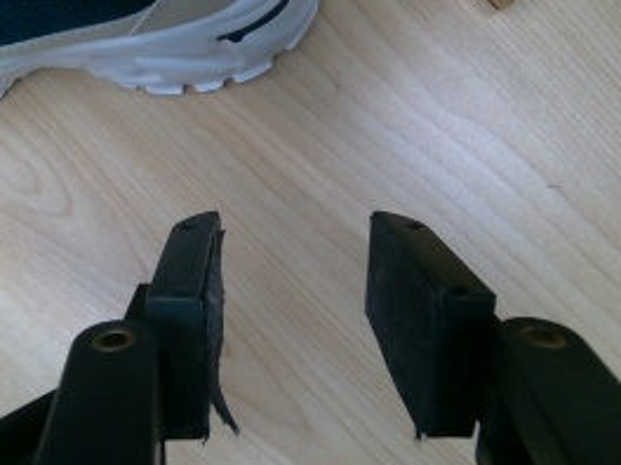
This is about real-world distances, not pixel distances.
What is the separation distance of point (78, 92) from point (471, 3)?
14.9cm

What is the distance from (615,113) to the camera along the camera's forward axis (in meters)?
0.209

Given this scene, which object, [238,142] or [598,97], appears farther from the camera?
[598,97]

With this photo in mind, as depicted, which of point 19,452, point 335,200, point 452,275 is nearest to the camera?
point 19,452

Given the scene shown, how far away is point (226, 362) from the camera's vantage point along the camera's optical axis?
7.29 inches

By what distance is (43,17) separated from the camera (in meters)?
0.110

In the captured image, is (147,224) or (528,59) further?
(528,59)

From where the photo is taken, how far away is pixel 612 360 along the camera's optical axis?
21.2 centimetres

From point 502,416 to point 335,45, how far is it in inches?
5.90

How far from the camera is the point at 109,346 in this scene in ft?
0.224

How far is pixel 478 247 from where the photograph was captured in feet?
0.659

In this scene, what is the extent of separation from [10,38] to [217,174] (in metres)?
0.082

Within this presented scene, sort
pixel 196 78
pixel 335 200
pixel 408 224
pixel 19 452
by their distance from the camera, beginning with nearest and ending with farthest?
pixel 19 452, pixel 408 224, pixel 196 78, pixel 335 200

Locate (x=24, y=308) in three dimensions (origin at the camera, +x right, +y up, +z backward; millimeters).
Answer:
(-101, -27, -172)

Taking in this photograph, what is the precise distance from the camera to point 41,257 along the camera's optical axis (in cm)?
17.2

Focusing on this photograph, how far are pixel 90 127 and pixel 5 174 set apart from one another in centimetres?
3.4

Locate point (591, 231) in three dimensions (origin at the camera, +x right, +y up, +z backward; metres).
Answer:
(0.107, 0.001, -0.209)

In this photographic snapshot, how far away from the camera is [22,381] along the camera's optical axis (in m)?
0.172

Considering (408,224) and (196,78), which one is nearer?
(408,224)

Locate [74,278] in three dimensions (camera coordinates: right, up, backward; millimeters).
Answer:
(-84, -16, -174)

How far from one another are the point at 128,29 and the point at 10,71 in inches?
1.94

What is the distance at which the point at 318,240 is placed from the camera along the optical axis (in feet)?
0.622
